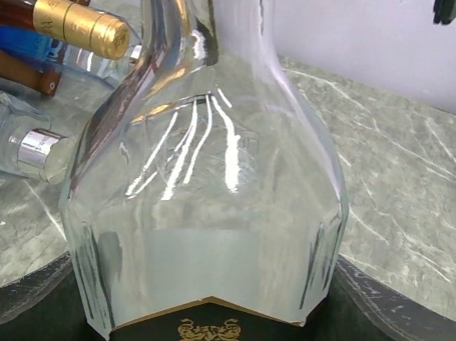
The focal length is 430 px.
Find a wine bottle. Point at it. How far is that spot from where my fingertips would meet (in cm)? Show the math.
Where the fingertips would meet: at (211, 247), depth ≈ 14.9 cm
Wine bottle: at (204, 203), depth ≈ 8.2 cm
Ahead = object depth - fingertip depth = 8.2 - 14.9 = -6.7 cm
Right of the fingertips ≈ 0.1 cm
Down from the fingertips ≈ -1.6 cm
Total distance = √(ahead² + right² + down²) = √((-6.7)² + 0.1² + (-1.6)²) = 6.9 cm
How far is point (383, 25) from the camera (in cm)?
58.1
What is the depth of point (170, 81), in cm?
8.4
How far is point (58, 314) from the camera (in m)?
0.095
